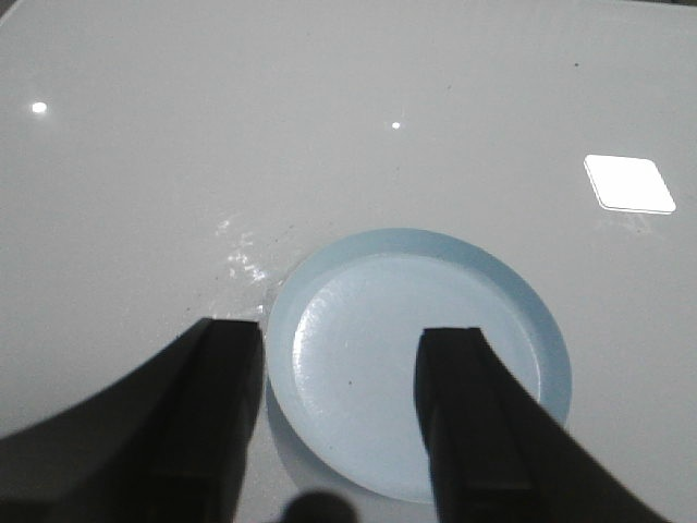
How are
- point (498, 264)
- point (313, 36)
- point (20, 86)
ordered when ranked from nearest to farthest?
point (498, 264), point (20, 86), point (313, 36)

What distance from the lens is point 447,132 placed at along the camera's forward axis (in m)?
0.51

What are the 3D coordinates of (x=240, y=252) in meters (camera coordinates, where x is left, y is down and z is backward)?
(0.079, 0.011, -0.386)

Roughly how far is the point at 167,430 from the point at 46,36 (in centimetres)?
60.4

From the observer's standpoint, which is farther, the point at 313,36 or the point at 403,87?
the point at 313,36

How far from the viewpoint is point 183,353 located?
97mm

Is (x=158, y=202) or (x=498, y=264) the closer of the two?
(x=498, y=264)

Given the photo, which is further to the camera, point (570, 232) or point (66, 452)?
point (570, 232)

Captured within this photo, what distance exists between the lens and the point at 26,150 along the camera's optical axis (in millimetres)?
439

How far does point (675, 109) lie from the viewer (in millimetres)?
569

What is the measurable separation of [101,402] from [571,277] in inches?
14.85

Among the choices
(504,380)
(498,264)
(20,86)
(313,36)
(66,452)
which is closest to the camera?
(66,452)

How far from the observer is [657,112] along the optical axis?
561 millimetres

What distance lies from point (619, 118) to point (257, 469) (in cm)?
48.2

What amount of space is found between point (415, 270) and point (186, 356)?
304 millimetres

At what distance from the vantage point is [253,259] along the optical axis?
382 millimetres

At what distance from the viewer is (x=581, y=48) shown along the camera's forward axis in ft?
2.11

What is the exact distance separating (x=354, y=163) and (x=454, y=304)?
0.521 feet

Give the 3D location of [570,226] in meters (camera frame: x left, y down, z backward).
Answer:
(-0.179, -0.009, -0.436)

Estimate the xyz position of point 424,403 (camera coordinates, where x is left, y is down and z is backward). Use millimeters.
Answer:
(-14, 32, -103)

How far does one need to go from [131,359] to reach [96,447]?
0.908ft

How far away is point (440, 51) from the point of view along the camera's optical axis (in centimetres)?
60.9

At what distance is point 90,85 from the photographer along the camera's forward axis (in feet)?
1.66
